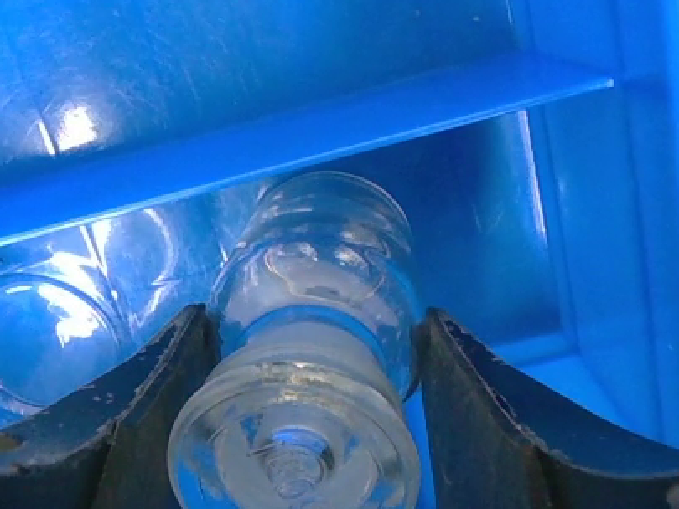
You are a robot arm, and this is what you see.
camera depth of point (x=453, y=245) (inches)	7.2
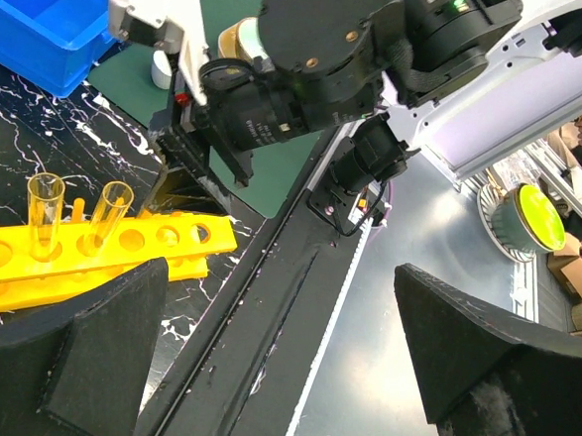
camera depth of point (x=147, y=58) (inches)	21.1
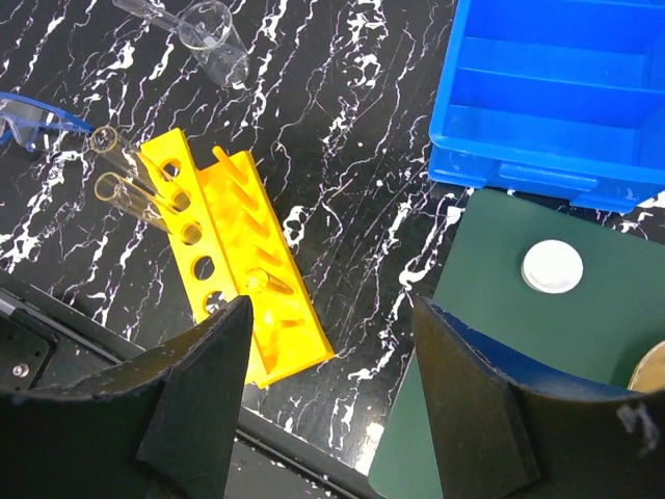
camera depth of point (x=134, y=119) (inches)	18.9
